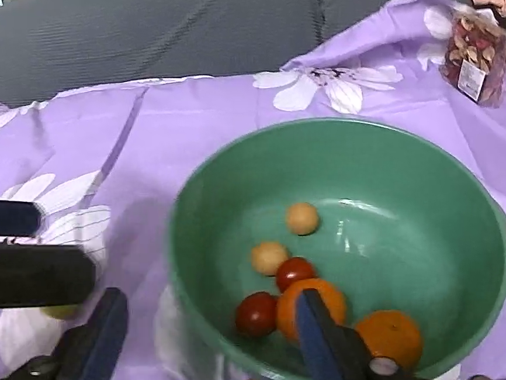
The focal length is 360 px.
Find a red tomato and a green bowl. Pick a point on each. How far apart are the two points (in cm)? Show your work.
Red tomato: pixel (293, 270), depth: about 23.2 cm
Green bowl: pixel (410, 235), depth: about 25.0 cm
Difference across the image: about 10.2 cm
Depth difference = 25.0 - 23.2 = 1.8 cm
Distance = sqrt(difference across the image^2 + depth difference^2) = sqrt(10.2^2 + 1.8^2) = 10.4 cm
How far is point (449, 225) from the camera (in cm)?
21.8
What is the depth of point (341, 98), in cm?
40.8
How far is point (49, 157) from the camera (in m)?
0.432
